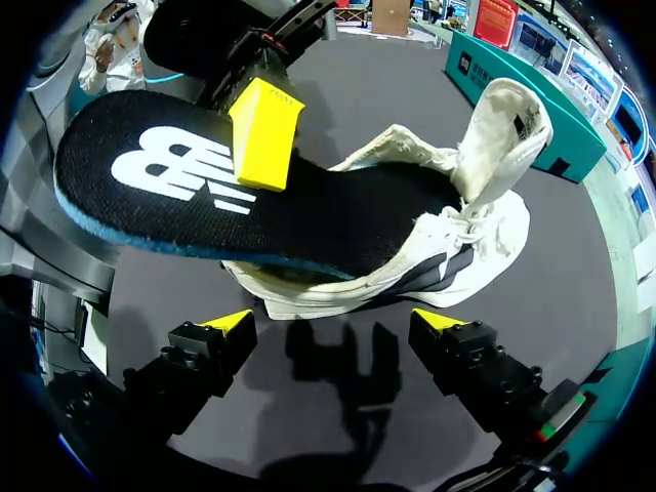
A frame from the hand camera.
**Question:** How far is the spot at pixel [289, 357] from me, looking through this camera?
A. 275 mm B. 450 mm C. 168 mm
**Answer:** C. 168 mm

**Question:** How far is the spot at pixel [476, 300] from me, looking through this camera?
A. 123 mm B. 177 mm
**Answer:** B. 177 mm

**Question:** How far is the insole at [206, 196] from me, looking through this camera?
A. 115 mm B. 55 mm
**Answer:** B. 55 mm

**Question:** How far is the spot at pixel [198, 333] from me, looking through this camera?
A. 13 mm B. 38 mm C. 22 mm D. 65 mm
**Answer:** D. 65 mm

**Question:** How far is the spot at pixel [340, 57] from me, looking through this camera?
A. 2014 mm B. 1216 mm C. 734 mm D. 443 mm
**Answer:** D. 443 mm

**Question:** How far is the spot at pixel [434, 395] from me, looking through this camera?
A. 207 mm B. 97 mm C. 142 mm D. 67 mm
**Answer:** C. 142 mm

